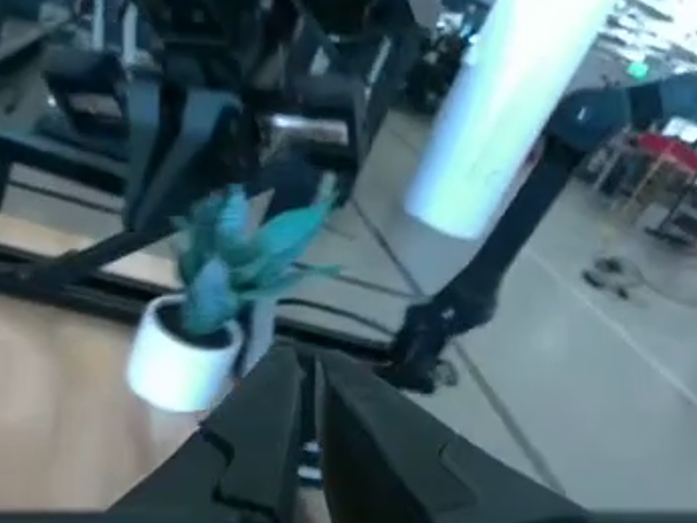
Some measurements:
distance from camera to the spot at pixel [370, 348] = 81 cm
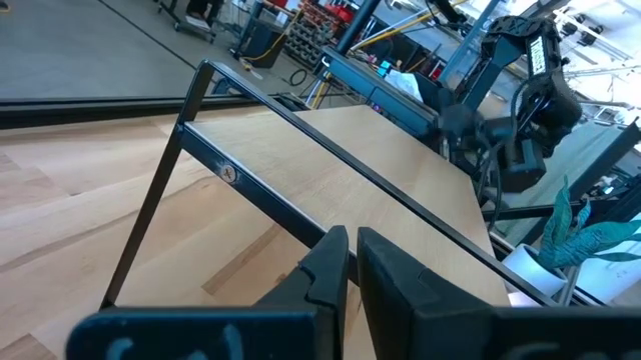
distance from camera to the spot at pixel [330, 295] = 6 cm
